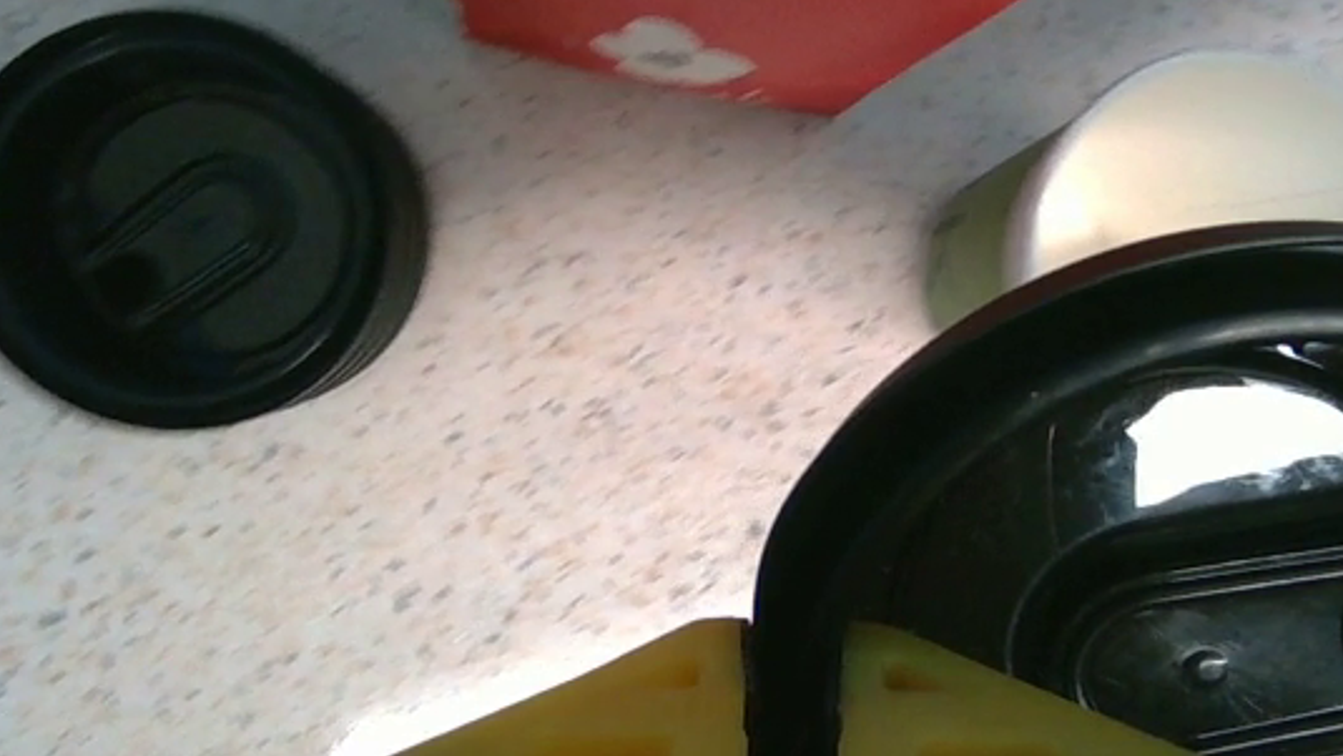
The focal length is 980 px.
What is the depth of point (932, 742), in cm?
6.8
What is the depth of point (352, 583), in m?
0.266
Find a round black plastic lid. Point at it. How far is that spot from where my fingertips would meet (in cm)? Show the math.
Where the fingertips would meet: pixel (793, 676), depth: about 9.3 cm
Round black plastic lid: pixel (204, 224), depth: about 22.1 cm
Ahead = object depth - fingertip depth = 22.1 - 9.3 = 12.8 cm
Right of the fingertips: about -13.2 cm
Down from the fingertips: about -5.5 cm
Total distance = sqrt(ahead^2 + right^2 + down^2) = sqrt(12.8^2 + (-13.2)^2 + (-5.5)^2) = 19.2 cm
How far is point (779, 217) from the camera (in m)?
0.287
